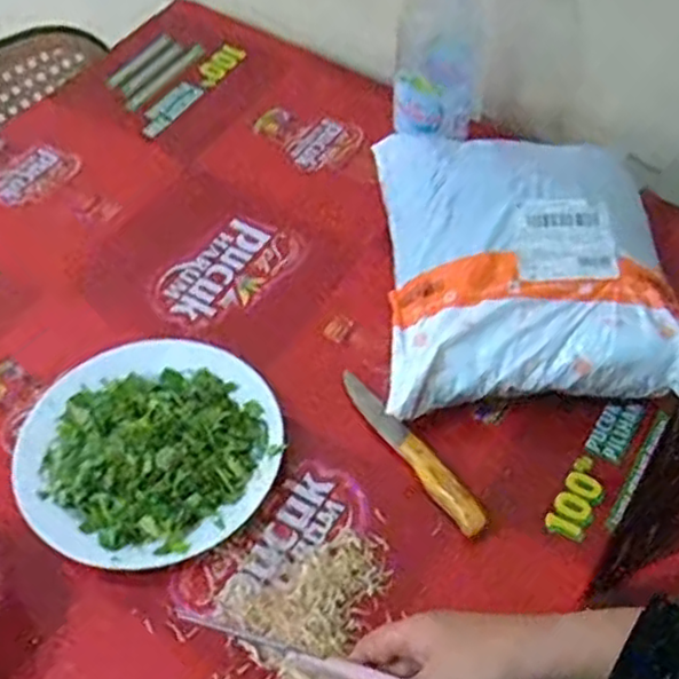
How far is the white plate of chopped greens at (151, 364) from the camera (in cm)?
66.9
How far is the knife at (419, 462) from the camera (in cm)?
69.8
